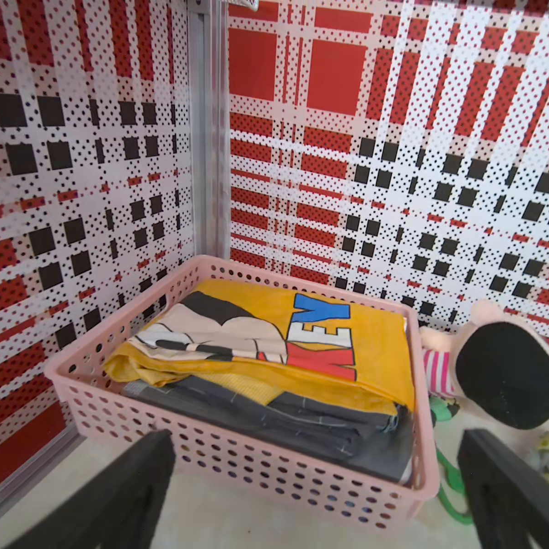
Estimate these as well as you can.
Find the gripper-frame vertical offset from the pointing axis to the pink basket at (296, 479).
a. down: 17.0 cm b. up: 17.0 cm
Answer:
a.
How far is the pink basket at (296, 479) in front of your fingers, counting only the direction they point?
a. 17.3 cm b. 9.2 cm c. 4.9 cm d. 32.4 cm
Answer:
b.
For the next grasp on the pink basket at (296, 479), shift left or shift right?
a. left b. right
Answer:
a.
